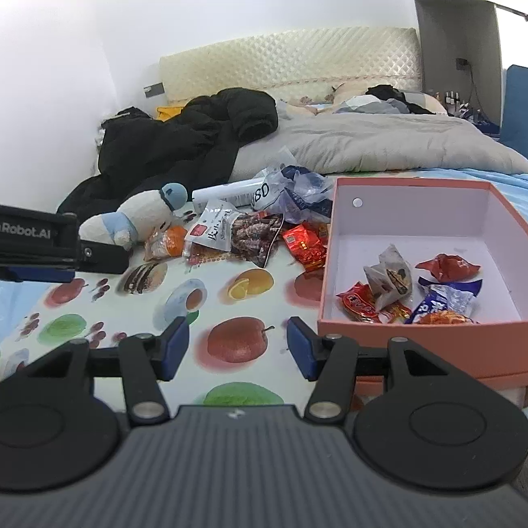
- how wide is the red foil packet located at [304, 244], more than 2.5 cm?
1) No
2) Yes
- 2) Yes
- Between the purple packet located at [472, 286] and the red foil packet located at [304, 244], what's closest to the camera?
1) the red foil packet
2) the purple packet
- 2) the purple packet
